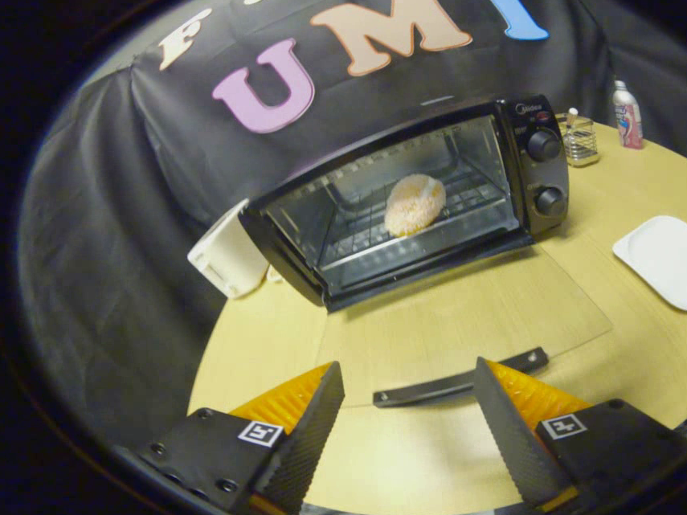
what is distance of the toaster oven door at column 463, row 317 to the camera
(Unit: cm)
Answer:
about 24.0 centimeters
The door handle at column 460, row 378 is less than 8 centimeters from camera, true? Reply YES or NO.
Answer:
NO
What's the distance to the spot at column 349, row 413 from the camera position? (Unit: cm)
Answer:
about 22.9 centimeters
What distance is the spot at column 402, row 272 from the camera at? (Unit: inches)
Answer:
about 11.5 inches
